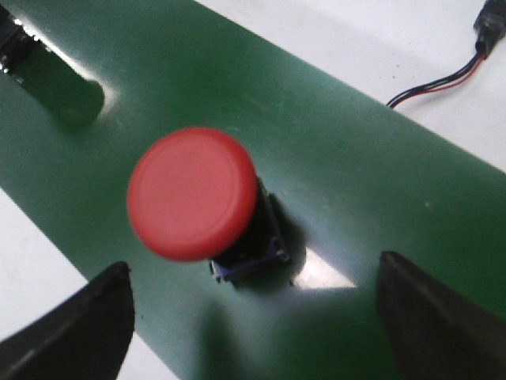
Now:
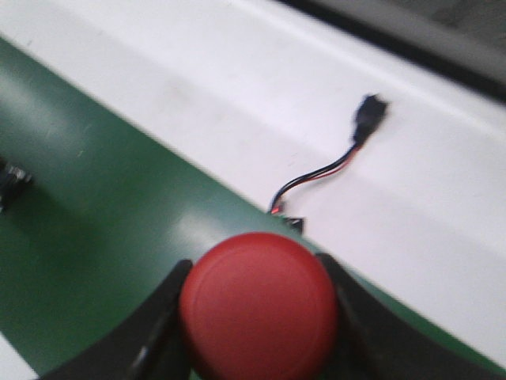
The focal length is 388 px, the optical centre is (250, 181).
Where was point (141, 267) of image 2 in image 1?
hidden
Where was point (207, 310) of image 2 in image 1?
moved
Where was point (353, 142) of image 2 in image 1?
[477, 50]
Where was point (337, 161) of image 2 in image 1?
[459, 71]
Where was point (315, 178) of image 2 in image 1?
[433, 90]
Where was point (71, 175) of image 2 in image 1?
[142, 71]
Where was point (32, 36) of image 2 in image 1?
out of view
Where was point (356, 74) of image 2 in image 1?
out of view
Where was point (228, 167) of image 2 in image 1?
hidden
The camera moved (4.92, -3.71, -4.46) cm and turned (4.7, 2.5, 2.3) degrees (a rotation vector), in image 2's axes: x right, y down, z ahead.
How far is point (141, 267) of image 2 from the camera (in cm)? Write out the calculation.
Same point in image 1: hidden, so can't triangulate
Depth ≈ 23.1 cm
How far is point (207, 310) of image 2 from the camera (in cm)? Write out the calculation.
Same point in image 1: it moved, so can't triangulate
Depth ≈ 8.4 cm
